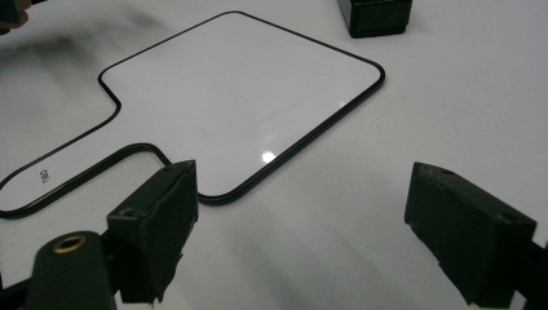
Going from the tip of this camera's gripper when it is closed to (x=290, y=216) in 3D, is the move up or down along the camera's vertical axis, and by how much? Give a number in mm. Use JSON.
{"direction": "down", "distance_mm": 23}

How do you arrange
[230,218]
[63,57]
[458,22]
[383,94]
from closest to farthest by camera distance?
[230,218] < [383,94] < [458,22] < [63,57]

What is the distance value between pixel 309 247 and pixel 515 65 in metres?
0.193

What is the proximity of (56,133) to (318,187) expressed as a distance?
8.10 inches

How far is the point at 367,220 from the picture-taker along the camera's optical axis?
5.33 inches

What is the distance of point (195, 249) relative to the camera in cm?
13.8

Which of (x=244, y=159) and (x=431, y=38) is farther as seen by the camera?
(x=431, y=38)

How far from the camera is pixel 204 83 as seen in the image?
8.94 inches

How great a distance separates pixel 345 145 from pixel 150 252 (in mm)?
128

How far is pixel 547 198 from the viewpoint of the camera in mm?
130

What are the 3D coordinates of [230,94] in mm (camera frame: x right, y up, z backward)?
(-32, 46, -212)

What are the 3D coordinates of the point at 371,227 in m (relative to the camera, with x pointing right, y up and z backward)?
(0.047, -0.034, -0.133)

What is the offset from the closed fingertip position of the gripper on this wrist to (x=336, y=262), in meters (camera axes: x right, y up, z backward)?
(0.019, -0.040, -0.013)

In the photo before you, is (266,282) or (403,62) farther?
(403,62)

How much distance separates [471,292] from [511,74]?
0.184 m

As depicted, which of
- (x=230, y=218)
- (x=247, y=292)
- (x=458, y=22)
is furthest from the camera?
(x=458, y=22)

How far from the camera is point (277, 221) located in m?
0.142

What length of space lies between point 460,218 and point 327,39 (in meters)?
0.213

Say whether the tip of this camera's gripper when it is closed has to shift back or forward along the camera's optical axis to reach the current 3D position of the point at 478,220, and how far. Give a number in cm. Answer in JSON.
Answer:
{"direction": "back", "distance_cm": 4.5}

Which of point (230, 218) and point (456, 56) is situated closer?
point (230, 218)

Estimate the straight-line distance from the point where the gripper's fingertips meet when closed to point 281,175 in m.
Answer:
0.048

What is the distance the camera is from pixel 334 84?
20.2 cm

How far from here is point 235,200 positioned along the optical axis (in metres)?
0.153

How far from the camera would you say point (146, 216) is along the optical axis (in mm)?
64

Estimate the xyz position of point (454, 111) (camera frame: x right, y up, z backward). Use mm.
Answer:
(112, 27, -172)

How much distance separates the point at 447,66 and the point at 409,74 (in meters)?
0.029

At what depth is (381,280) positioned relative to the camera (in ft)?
0.385
